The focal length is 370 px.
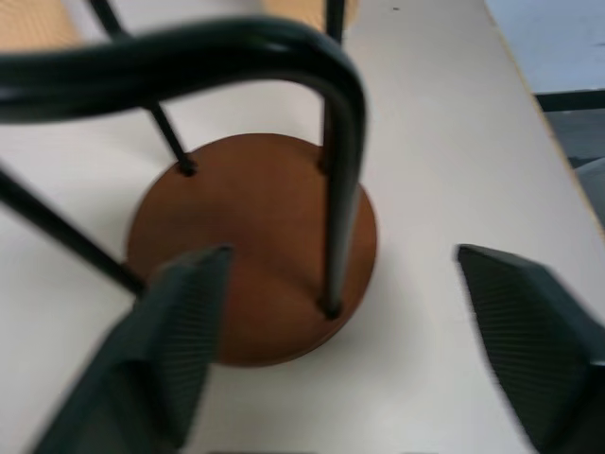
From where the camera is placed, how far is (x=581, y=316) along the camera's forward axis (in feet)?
0.21

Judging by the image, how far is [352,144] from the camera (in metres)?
0.06

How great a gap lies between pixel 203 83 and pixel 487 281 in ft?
0.25

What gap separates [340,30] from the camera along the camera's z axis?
10.9cm

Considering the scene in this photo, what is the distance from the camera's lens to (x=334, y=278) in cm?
11.5

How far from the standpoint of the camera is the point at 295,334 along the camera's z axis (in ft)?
0.45

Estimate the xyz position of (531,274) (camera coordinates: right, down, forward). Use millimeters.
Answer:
(45, 9, 73)

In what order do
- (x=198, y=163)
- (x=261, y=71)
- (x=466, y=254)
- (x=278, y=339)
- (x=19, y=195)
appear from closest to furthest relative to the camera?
(x=261, y=71) → (x=19, y=195) → (x=466, y=254) → (x=278, y=339) → (x=198, y=163)

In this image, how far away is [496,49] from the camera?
22.1 cm

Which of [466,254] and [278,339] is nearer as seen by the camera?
[466,254]

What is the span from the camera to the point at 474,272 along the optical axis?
0.309 feet

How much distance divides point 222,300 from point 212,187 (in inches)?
3.35

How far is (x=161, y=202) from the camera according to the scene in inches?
6.57

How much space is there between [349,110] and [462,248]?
6.4cm

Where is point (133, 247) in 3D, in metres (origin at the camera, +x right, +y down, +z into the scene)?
(-0.071, 0.008, 0.155)

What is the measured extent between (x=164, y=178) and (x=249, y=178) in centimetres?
4.0

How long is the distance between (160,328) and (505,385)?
7.1 centimetres

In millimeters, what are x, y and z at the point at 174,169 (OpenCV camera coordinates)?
(-60, -28, 175)

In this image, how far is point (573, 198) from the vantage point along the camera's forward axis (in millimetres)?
178

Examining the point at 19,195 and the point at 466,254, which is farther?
the point at 466,254

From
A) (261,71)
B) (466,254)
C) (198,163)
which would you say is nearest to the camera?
(261,71)

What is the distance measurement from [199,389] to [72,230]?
47mm

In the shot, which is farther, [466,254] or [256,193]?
[256,193]
